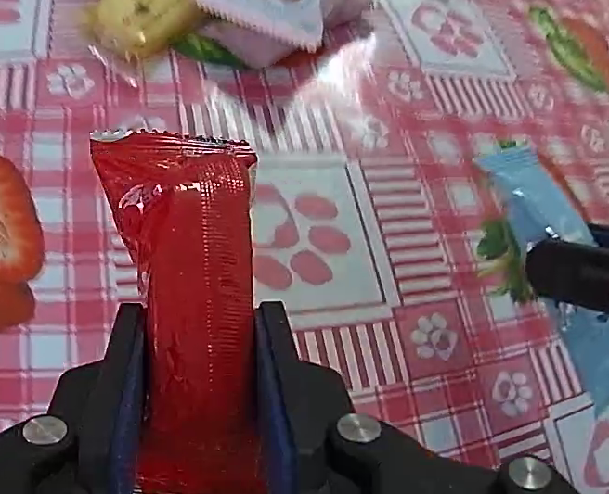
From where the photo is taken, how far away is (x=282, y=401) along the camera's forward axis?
0.088 m

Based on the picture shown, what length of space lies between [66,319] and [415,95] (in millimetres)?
183

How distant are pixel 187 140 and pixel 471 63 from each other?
0.690 feet

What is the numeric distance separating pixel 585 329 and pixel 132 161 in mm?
148

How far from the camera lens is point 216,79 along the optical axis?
22.7 cm

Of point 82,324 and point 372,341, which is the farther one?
point 372,341

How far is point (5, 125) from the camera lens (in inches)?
7.34

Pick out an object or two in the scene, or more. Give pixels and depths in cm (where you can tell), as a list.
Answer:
- red snack packet (189, 251): 11.3 cm
- blue packet (537, 196)

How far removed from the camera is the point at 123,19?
0.210 metres

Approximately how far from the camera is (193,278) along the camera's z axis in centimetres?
11.1

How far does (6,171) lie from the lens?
7.03 inches

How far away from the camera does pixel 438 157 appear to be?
245mm

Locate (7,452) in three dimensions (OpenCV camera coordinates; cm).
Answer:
(-4.0, 3.0, 6.8)

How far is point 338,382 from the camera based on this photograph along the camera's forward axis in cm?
9.5

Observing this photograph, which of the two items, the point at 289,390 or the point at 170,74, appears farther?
the point at 170,74

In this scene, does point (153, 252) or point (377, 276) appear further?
point (377, 276)

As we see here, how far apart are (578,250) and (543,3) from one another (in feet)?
0.873

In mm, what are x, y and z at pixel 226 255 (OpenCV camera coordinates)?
(-16, 2, 114)
